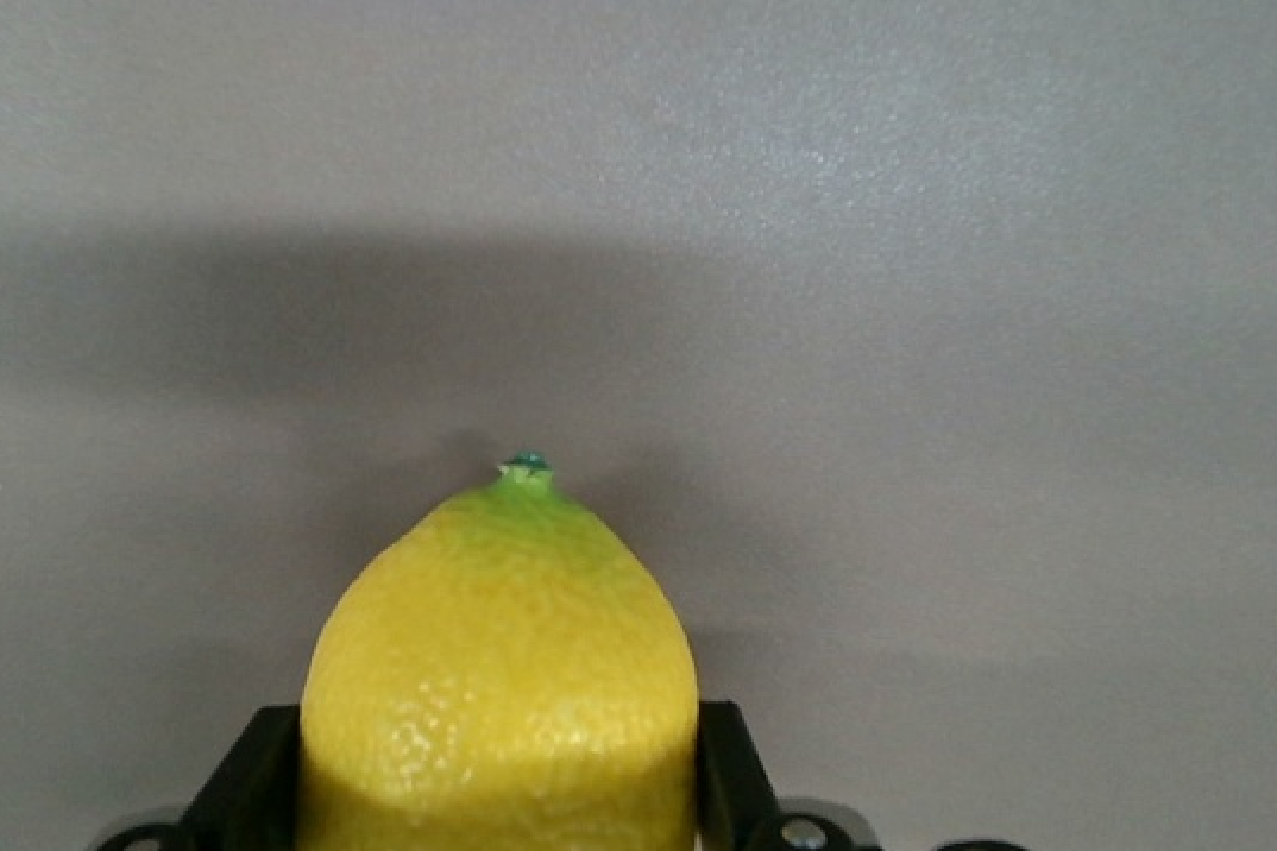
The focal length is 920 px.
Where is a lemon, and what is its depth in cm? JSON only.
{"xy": [498, 707], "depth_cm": 12.2}
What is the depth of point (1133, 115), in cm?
14.7
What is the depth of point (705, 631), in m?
0.169
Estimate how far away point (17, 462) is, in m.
0.162
